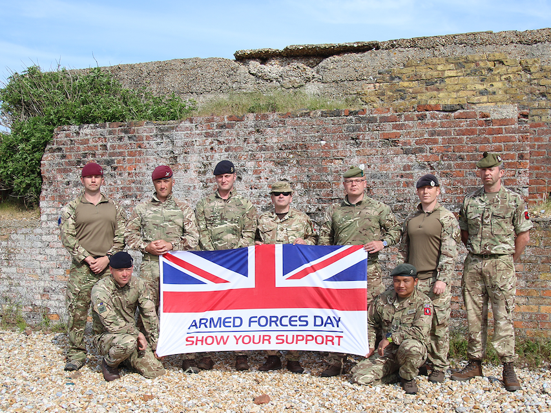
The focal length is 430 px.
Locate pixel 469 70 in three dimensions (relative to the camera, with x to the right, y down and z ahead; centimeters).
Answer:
(257, -181, 566)

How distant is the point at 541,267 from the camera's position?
4267 millimetres

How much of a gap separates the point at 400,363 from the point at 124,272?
96.1 inches

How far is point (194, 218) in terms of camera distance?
165 inches

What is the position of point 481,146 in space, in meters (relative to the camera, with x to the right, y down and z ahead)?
(2.10, -0.62, 4.37)

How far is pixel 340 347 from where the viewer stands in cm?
375

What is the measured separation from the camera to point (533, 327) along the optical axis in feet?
14.0

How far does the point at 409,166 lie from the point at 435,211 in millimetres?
958

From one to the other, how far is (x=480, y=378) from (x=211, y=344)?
235 centimetres

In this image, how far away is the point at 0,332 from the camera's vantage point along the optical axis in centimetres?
527

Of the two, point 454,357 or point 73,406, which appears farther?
point 454,357

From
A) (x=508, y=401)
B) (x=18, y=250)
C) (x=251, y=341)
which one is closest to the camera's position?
(x=508, y=401)

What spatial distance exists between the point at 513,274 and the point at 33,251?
5.31 m

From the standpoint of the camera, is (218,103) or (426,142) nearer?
(426,142)

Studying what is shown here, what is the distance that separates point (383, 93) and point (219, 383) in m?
4.27

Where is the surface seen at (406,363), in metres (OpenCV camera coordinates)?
(1.05, 1.26, 3.44)

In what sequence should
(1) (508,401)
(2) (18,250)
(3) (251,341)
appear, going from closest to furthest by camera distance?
(1) (508,401), (3) (251,341), (2) (18,250)

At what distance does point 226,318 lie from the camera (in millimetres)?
3969

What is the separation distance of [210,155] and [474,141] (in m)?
2.86

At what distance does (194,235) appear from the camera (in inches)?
164

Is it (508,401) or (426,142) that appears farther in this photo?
(426,142)

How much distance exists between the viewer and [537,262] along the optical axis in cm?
428

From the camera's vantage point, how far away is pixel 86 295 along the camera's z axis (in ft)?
13.7
